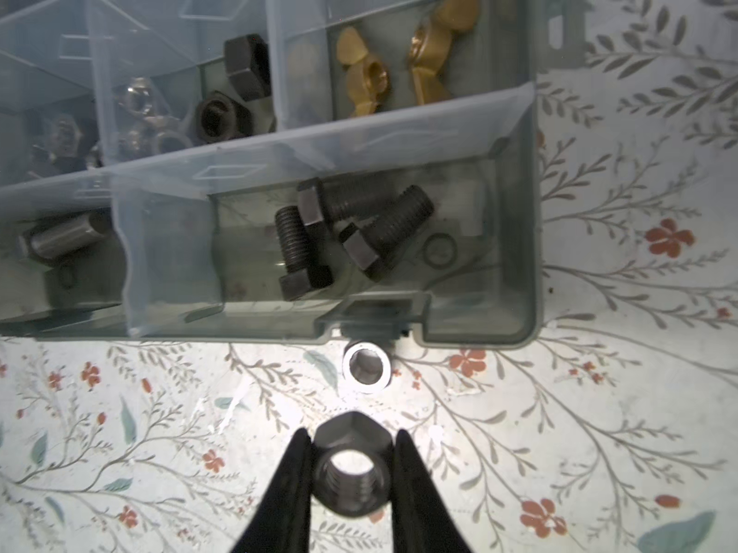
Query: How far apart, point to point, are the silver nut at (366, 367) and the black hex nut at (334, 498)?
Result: 7.5 cm
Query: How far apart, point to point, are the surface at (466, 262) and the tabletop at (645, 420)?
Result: 9.6 cm
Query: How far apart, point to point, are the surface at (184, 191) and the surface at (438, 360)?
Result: 14.4 cm
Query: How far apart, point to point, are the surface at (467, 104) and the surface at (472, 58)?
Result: 7.2 cm
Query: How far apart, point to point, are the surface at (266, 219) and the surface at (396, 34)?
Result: 10.3 cm
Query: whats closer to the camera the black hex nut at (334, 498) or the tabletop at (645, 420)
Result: The black hex nut
